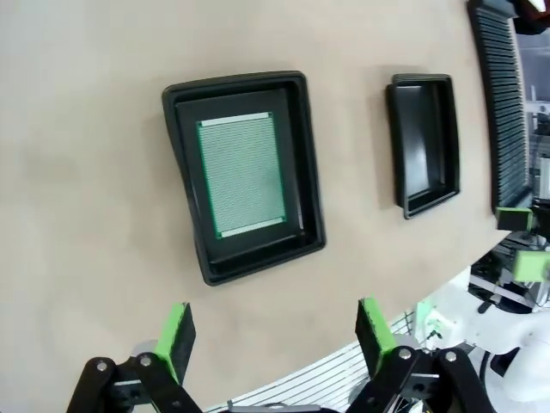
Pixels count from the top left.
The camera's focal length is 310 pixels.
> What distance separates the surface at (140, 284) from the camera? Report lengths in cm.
29.1 centimeters
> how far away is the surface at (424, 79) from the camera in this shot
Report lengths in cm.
36.0 centimeters
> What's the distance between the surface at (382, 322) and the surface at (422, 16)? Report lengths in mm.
469 millimeters
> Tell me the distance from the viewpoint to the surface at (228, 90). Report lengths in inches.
10.8 inches
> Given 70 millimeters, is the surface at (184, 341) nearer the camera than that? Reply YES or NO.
NO
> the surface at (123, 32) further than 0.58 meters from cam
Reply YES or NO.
NO
